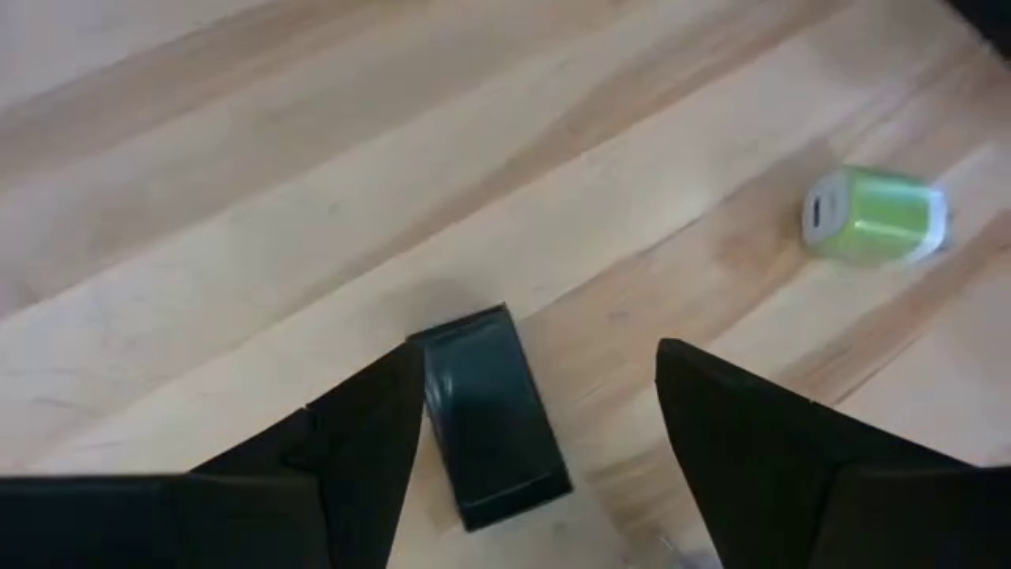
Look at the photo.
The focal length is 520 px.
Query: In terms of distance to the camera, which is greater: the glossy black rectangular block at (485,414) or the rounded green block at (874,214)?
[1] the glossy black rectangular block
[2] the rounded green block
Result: [2] the rounded green block
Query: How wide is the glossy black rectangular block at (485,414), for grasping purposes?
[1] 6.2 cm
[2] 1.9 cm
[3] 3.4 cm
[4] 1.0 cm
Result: [3] 3.4 cm
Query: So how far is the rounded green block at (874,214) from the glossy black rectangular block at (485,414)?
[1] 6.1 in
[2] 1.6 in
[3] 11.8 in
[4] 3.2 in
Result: [1] 6.1 in
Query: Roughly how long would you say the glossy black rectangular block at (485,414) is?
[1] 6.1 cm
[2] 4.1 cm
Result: [1] 6.1 cm
